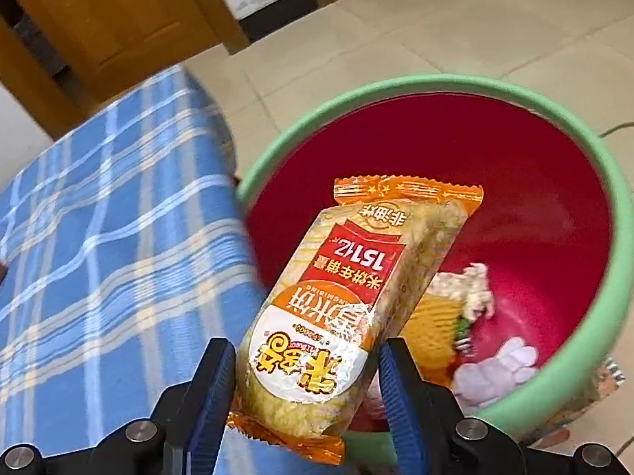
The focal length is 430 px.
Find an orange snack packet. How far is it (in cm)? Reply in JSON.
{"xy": [348, 314], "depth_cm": 11.5}
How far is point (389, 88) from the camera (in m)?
0.282
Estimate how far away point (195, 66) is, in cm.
179.3
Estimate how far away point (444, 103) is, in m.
0.274
